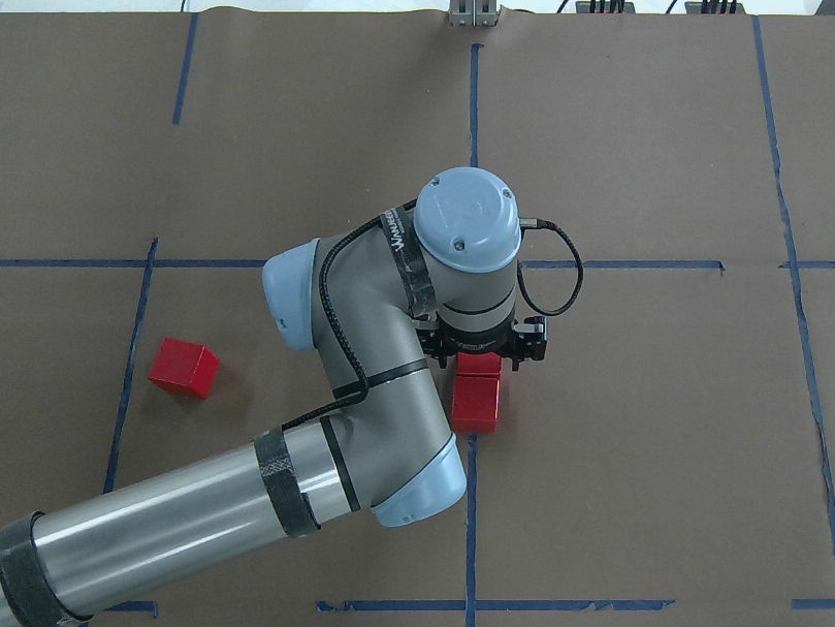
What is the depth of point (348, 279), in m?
0.498
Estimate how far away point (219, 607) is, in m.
0.754
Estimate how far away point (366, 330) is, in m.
0.498
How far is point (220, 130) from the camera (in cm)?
96.5
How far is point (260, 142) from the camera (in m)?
0.961
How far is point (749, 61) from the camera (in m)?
1.017
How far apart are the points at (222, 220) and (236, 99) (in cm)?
18.5
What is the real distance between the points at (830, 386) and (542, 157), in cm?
45.6
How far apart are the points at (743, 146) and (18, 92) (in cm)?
98.5
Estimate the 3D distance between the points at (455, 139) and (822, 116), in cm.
49.9
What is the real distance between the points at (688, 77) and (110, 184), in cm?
78.7
